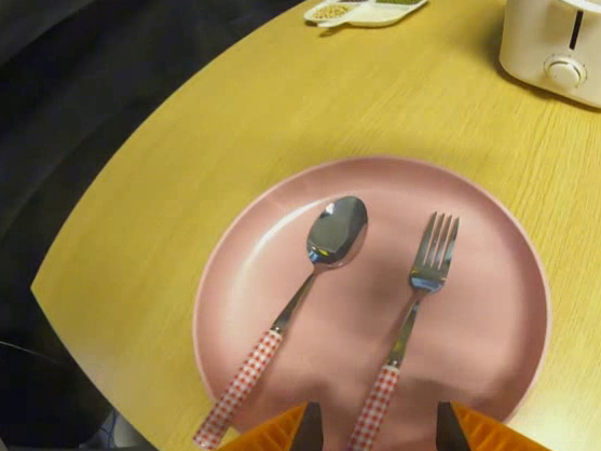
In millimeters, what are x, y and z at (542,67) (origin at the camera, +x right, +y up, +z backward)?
(192, 169, -225)

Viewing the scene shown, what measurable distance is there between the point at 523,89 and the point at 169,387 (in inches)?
16.25

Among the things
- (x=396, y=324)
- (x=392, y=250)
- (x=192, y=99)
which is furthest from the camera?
(x=192, y=99)

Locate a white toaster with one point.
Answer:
(579, 23)

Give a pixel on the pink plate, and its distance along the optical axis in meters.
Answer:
(480,346), 0.160 meters

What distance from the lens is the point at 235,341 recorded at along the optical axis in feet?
0.686

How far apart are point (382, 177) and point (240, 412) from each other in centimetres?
18.9

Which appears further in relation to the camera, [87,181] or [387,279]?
[87,181]

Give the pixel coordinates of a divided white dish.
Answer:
(368, 5)

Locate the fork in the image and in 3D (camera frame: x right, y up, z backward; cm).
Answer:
(396,346), at (4.9, -7.4, -17.2)

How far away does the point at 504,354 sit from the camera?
150 mm

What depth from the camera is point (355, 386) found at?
0.176 m

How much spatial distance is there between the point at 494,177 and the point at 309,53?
30.2 centimetres

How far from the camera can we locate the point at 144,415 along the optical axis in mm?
223

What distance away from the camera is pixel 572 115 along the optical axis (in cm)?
22.4

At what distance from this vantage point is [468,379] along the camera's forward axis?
6.03 inches

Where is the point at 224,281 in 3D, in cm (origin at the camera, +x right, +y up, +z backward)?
(-5.0, -4.0, -22.6)

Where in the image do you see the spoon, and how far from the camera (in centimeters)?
[291,309], 20.2 centimeters

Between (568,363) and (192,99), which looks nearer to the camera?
(568,363)

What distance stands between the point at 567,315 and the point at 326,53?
398mm

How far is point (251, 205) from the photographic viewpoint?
9.23 inches

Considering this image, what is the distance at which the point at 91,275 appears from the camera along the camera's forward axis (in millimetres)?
320
